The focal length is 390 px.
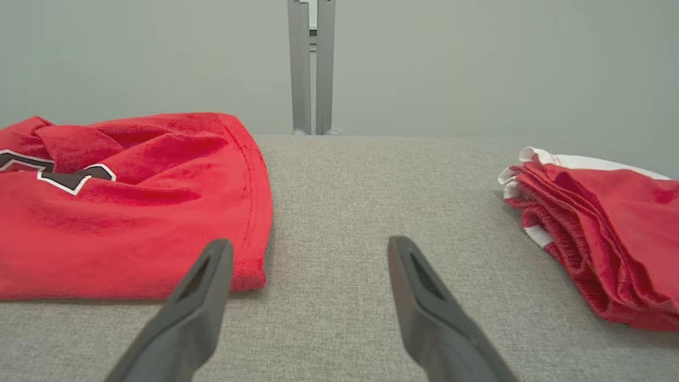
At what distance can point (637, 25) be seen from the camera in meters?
0.69

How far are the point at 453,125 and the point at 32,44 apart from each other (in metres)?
0.82

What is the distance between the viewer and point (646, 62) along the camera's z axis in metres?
0.72

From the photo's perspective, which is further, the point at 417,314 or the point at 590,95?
the point at 590,95

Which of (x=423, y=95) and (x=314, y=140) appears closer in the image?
(x=314, y=140)

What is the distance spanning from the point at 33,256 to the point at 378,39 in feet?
2.07

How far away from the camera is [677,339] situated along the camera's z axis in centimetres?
23.0

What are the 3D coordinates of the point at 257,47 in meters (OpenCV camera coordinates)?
(-0.149, -0.258, 0.710)

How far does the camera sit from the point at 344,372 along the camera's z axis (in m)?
0.20

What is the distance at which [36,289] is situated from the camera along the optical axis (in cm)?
21.1

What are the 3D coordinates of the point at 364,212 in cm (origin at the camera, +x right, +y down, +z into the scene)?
(2.0, 1.8, 31.4)

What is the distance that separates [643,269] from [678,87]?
72.6 centimetres

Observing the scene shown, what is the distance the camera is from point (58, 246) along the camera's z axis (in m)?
0.23

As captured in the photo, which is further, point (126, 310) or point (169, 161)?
point (169, 161)

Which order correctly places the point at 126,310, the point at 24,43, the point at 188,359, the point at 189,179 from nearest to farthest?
the point at 188,359 → the point at 126,310 → the point at 189,179 → the point at 24,43

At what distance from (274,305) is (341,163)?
0.19 meters

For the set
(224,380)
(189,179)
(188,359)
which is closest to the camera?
(188,359)

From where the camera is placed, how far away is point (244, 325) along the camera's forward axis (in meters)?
0.21

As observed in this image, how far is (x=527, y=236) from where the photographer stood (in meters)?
0.30

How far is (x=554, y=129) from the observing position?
78.8 centimetres

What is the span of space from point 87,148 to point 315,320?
0.23 meters

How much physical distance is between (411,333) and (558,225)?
23.1 centimetres

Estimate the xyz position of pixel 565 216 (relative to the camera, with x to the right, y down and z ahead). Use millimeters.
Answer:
(143, 17, 263)
